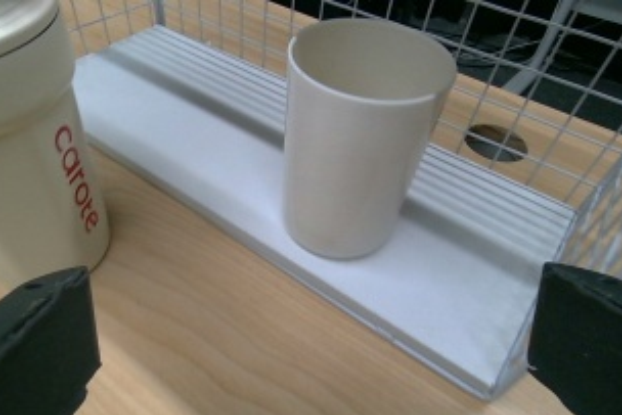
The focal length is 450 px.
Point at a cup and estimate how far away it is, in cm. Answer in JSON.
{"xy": [371, 70], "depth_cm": 22.4}
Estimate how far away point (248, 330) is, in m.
0.236
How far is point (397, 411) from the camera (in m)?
0.212
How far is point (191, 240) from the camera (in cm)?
27.2
